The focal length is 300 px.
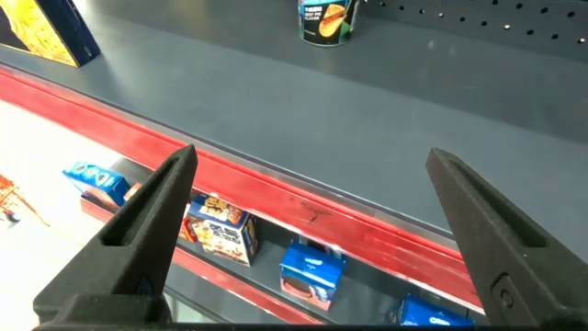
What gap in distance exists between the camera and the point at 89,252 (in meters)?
0.073

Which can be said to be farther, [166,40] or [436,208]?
[166,40]

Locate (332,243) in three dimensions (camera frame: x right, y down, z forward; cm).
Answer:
(3.7, 7.5, 28.9)

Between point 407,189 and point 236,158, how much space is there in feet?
0.512

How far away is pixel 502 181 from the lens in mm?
274

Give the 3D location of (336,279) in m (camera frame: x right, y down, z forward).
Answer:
(0.065, 0.170, 0.451)

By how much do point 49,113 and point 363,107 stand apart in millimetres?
357

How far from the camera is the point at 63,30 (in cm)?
32.0

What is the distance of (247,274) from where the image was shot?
576mm

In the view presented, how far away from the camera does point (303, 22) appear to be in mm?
369

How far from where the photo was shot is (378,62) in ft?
1.228

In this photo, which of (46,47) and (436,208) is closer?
(436,208)

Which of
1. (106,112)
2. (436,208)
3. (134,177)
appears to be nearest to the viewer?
(436,208)

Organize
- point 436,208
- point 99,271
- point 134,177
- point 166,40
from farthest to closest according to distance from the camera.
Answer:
point 134,177 → point 166,40 → point 436,208 → point 99,271

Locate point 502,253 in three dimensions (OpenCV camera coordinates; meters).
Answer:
(0.056, 0.023, 0.080)

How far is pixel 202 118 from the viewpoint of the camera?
0.308 metres

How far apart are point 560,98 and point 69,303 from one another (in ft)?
1.513

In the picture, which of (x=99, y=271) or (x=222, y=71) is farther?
(x=222, y=71)

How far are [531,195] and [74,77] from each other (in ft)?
1.576

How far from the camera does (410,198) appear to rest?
0.260 meters

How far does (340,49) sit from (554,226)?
0.952ft

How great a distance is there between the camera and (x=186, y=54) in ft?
1.227

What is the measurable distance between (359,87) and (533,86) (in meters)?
0.209
